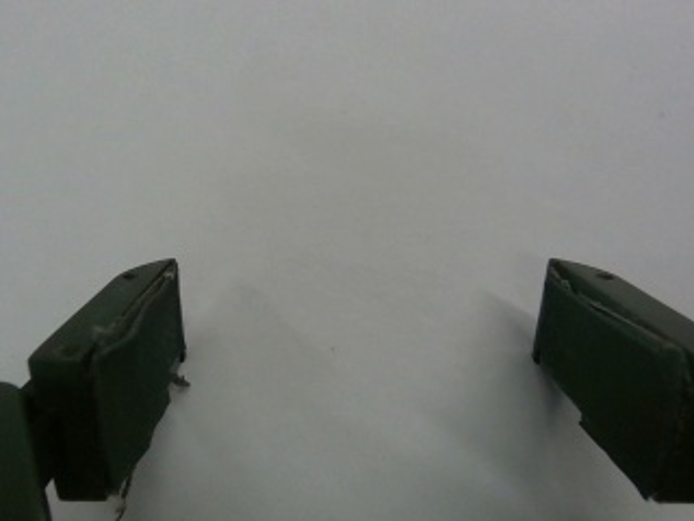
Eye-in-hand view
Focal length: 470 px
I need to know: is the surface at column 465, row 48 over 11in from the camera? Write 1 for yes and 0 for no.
0
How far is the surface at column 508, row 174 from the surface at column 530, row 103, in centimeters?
Approx. 3.0cm
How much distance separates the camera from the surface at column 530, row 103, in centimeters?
Approx. 14.6cm
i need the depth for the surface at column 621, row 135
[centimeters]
Approx. 14.1cm
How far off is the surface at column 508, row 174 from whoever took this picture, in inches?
Approx. 5.2in
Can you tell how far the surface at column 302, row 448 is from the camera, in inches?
Approx. 3.8in
